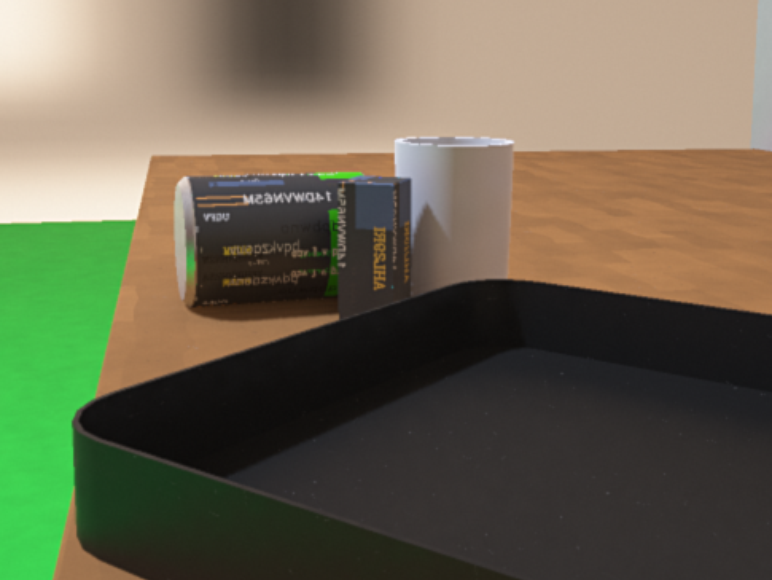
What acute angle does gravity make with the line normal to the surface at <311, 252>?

85°.

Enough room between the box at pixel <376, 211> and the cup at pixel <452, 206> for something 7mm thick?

No.

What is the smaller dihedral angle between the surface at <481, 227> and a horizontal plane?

88°.

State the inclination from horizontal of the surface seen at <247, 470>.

0°.

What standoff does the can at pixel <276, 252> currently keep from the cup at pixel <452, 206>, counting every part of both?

8mm.

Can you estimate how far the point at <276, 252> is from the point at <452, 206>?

100mm.

